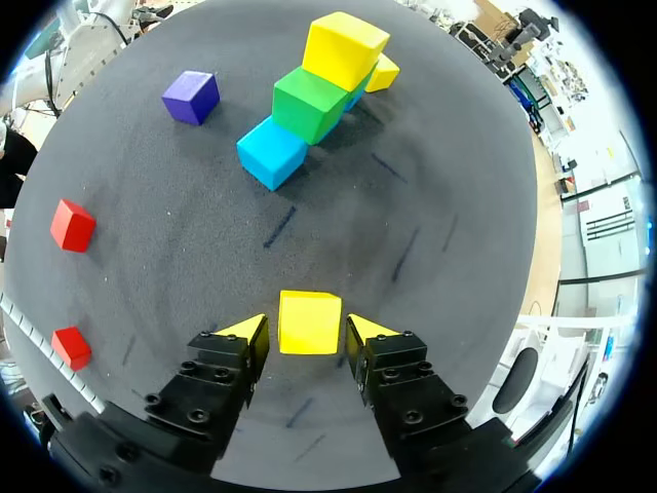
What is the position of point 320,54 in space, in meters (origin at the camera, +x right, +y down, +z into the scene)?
(0.003, -0.084, 0.072)

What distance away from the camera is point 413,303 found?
0.469 ft

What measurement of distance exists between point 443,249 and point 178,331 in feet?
0.673

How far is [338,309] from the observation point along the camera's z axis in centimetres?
9.9

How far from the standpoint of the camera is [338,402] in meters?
0.123

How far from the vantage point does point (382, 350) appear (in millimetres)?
67

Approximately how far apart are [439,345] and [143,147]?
29.1cm

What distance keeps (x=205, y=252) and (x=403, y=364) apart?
0.122 m

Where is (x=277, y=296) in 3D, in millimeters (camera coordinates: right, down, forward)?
(-23, 35, 128)

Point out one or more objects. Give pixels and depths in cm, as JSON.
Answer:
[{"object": "loose yellow cube", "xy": [309, 320], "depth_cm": 9.7}]

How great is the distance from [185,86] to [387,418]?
0.203 m

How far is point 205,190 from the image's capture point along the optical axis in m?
0.128

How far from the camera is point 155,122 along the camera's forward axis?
125 mm

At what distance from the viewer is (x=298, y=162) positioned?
0.131 meters

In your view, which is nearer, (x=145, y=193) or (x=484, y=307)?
(x=145, y=193)

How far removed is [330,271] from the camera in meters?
0.135

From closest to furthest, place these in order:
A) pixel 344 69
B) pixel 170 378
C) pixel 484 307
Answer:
pixel 344 69, pixel 170 378, pixel 484 307

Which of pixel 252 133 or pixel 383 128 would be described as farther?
pixel 383 128
